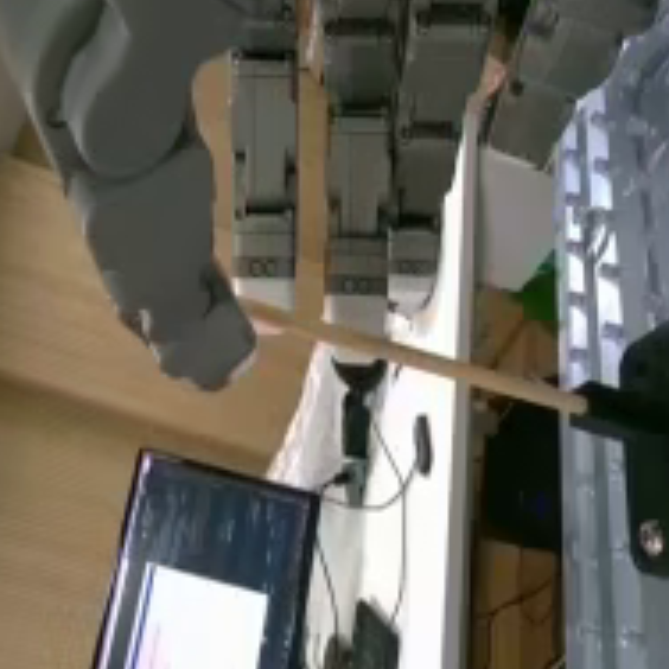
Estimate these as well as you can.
- I'd like to know which is nearer the camera: point column 1, row 542 or point column 503, row 553. Reply in plain English.
- That's point column 503, row 553.
- Estimate how far from the lens point column 652, row 204 is. Reply in plain English.
- Somewhere near 0.2 m.
- Tell me if point column 628, row 254 is farther away than point column 507, row 460. Return a boolean.
- False
- How far does point column 72, row 371 lie from the point of view of this shot? Reply in plain English.
- Depth: 2.5 m.
